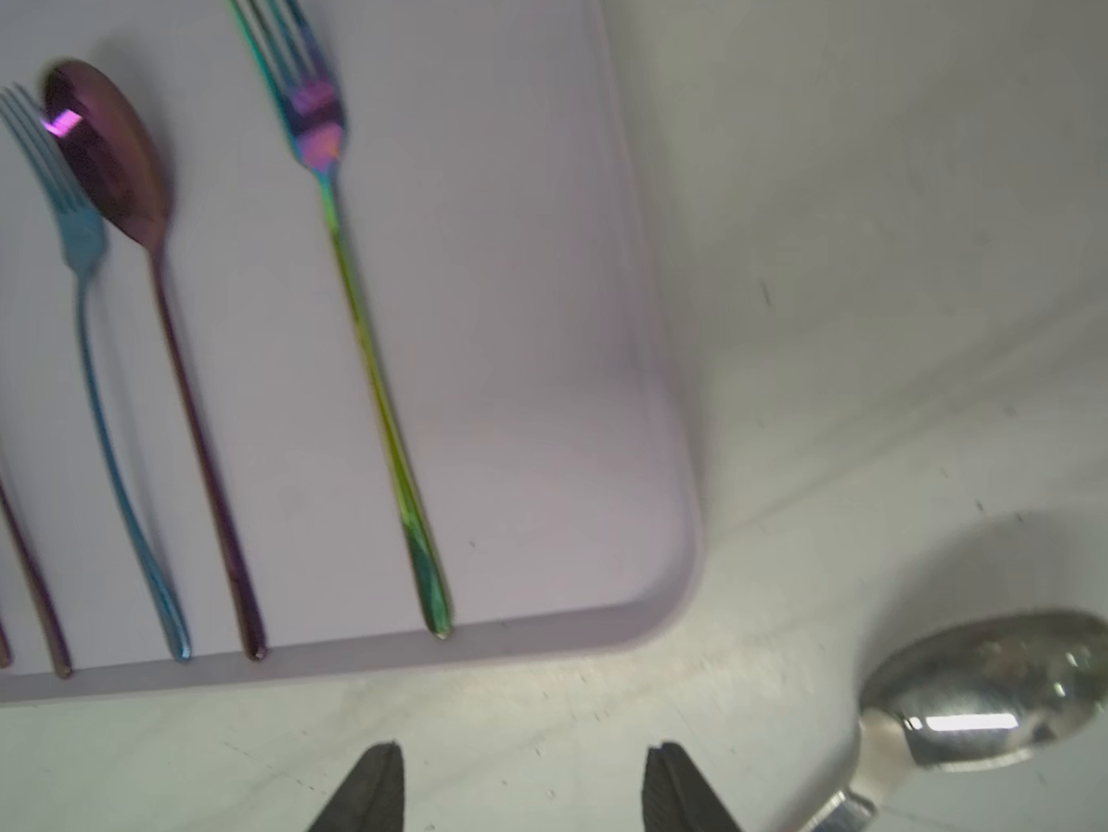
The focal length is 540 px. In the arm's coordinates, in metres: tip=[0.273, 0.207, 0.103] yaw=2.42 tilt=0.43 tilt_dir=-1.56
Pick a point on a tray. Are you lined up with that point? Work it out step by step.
Tray: at (494, 229)
Where the gripper would land: (612, 591)
Error right in the image ≈ -0.039 m
Error up in the image ≈ 0.108 m
Image right, in the arm's axes = (cos(yaw), sin(yaw)) = (cos(2.42), sin(2.42)) = (-0.751, 0.661)
Image up, in the arm's axes = (-sin(yaw), cos(yaw)) = (-0.661, -0.751)
Move = error right × image right + error up × image up = -0.039 × (-0.751, 0.661) + 0.108 × (-0.661, -0.751) = (-0.042, -0.107) m
Target = tip + move = (0.273, 0.207) + (-0.042, -0.107) = (0.231, 0.100) m
Distance to move = √((-0.042)² + (-0.107)²) = 0.115 m
Lined up (within 0.02 m)? 0.115 ≥ 0.02, so no
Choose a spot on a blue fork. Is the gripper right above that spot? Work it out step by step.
Blue fork: at (83, 229)
Where the gripper would land: (612, 591)
Error right in the image ≈ -0.216 m
Error up in the image ≈ 0.120 m
Image right, in the arm's axes = (cos(yaw), sin(yaw)) = (cos(2.42), sin(2.42)) = (-0.751, 0.661)
Image up, in the arm's axes = (-sin(yaw), cos(yaw)) = (-0.661, -0.751)
Move = error right × image right + error up × image up = -0.216 × (-0.751, 0.661) + 0.120 × (-0.661, -0.751) = (0.083, -0.233) m
Target = tip + move = (0.273, 0.207) + (0.083, -0.233) = (0.356, -0.026) m
Distance to move = √(0.083² + (-0.233)²) = 0.247 m
Lined up (within 0.02 m)? 0.247 ≥ 0.02, so no
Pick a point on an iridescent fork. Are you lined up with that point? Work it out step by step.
Iridescent fork: at (291, 61)
Where the gripper would land: (612, 591)
Error right in the image ≈ -0.110 m
Error up in the image ≈ 0.163 m
Image right, in the arm's axes = (cos(yaw), sin(yaw)) = (cos(2.42), sin(2.42)) = (-0.751, 0.661)
Image up, in the arm's axes = (-sin(yaw), cos(yaw)) = (-0.661, -0.751)
Move = error right × image right + error up × image up = -0.110 × (-0.751, 0.661) + 0.163 × (-0.661, -0.751) = (-0.025, -0.195) m
Target = tip + move = (0.273, 0.207) + (-0.025, -0.195) = (0.248, 0.012) m
Distance to move = √((-0.025)² + (-0.195)²) = 0.197 m
Lined up (within 0.02 m)? 0.197 ≥ 0.02, so no
